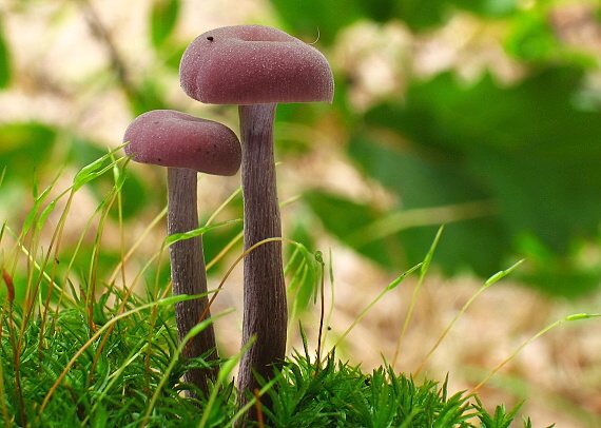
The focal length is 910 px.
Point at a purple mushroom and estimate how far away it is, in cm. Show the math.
Location: (258, 95)
Edges: (252, 25), (268, 376)
Size in the image = sqrt((268 - 252)^2 + (376 - 25)^2) = 351 px
Real size ≈ 4.7 cm
Depth = focal length * real size / size in the image = 910 * 4.7 / 351 = 12.2 cm
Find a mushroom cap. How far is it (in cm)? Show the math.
Location: (254, 67)
Edges: (180, 62), (332, 75)
Size in the image = sqrt((332 - 180)^2 + (75 - 62)^2) = 153 px
Real size ≈ 2.0 cm
Depth = focal length * real size / size in the image = 910 * 2.0 / 153 = 11.9 cm
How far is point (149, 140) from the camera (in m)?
0.12
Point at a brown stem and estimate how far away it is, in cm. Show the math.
Location: (264, 255)
Edges: (257, 105), (264, 403)
Size in the image = sqrt((264 - 257)^2 + (403 - 105)^2) = 298 px
Real size ≈ 4.2 cm
Depth = focal length * real size / size in the image = 910 * 4.2 / 298 = 12.8 cm
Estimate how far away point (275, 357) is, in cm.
12.8
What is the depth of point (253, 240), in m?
0.13
